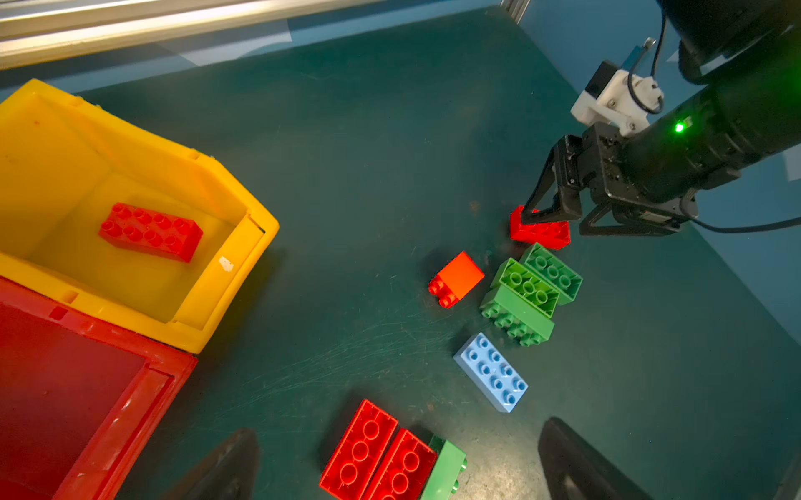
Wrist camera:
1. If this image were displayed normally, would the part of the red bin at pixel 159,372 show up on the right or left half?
left
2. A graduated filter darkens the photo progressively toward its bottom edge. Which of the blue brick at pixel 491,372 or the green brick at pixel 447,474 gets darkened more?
the green brick
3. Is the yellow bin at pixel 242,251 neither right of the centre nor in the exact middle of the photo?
yes
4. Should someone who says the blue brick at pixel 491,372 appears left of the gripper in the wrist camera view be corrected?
yes
